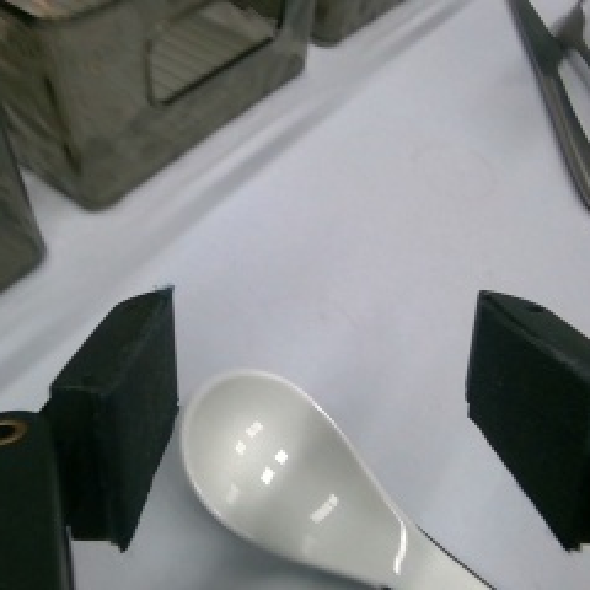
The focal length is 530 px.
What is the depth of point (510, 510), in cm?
15.5
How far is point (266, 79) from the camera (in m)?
0.26
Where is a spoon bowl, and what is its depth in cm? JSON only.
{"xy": [286, 473], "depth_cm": 15.3}
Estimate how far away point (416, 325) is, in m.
0.19
